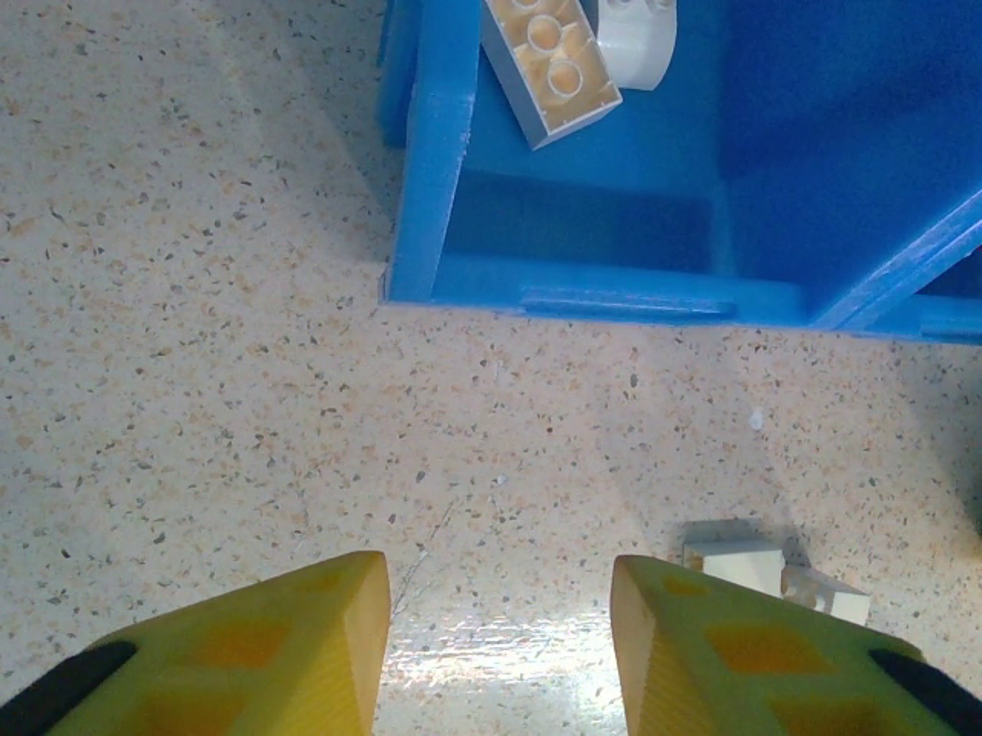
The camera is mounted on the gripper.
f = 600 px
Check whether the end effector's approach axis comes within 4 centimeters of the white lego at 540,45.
No
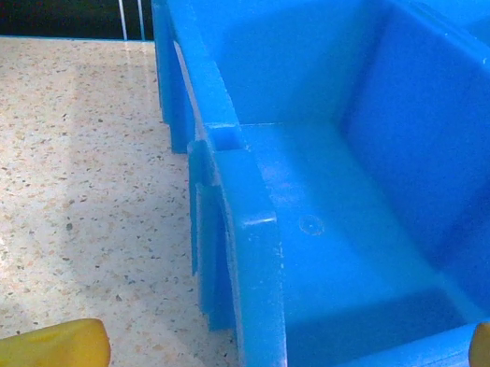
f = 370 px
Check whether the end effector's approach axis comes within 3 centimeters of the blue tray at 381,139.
No
